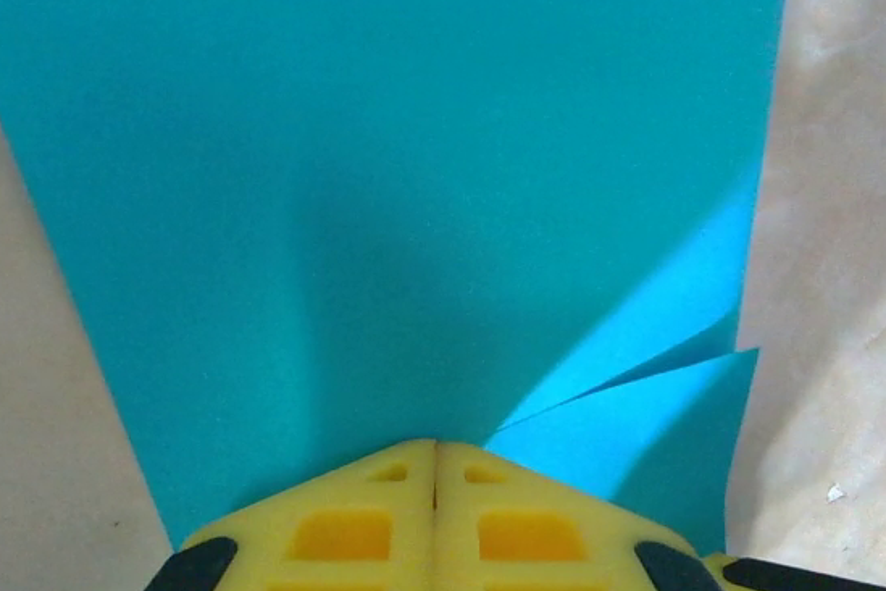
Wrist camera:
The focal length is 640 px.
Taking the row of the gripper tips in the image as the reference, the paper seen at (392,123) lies above it.
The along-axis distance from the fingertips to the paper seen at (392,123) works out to 0.3 inches.
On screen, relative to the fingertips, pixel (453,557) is lower.
